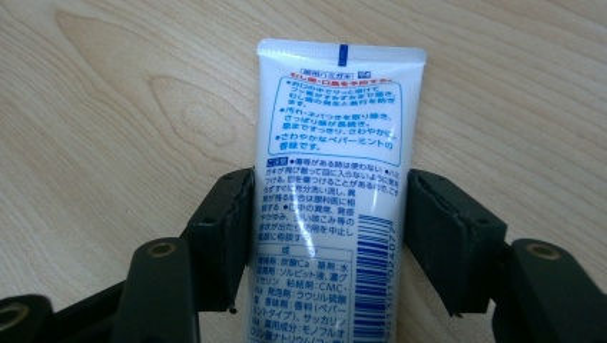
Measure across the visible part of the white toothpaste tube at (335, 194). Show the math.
Actual size ~ 3.9 cm
Opposite edges: (254, 191), (405, 197)
Apparent size = sqrt((405 - 254)**2 + (197 - 191)**2) = 151 px
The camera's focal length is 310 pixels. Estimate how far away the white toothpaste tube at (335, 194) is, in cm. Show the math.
Depth = focal length * actual size / apparent size = 310 * 3.9 / 151 = 8.0 cm
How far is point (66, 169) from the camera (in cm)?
12.2
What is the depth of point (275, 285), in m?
0.08
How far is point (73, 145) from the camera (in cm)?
12.4
